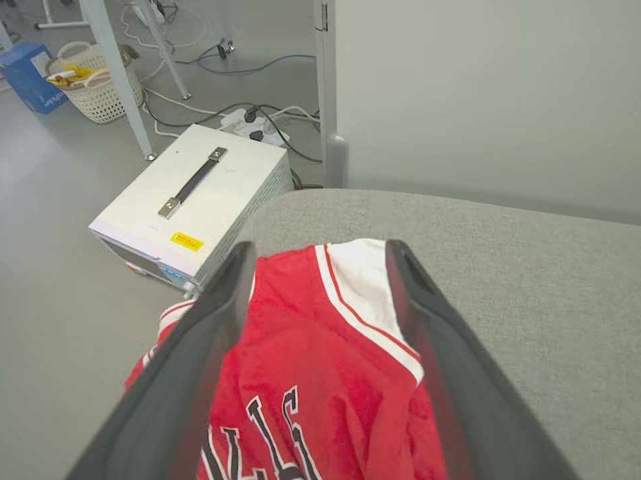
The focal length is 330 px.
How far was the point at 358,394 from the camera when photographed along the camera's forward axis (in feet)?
0.609

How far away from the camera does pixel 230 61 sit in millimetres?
1229

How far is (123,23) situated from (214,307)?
6.510 ft

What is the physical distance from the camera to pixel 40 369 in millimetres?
623

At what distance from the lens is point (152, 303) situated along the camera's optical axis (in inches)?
27.21

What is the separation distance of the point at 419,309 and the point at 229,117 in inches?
40.02

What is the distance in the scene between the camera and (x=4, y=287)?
0.725 m

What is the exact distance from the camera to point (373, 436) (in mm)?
166

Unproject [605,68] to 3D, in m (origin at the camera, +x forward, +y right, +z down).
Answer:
(0.377, 0.338, -0.204)

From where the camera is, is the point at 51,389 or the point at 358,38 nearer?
the point at 358,38

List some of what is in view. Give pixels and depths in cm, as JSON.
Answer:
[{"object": "white case", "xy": [193, 200], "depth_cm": 61.0}, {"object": "garment", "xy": [308, 361], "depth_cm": 21.7}, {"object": "pale basket", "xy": [94, 87], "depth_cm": 91.5}, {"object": "blue box", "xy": [31, 83], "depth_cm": 99.5}]

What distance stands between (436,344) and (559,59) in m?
0.472

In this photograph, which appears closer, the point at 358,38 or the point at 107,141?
the point at 358,38

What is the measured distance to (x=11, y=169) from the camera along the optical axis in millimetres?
943

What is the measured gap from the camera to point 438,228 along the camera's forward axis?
0.324 meters

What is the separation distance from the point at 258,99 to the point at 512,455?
1173 mm

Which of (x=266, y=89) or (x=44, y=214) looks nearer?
(x=44, y=214)

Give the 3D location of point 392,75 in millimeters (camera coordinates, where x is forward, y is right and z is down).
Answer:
(461, 103, -237)
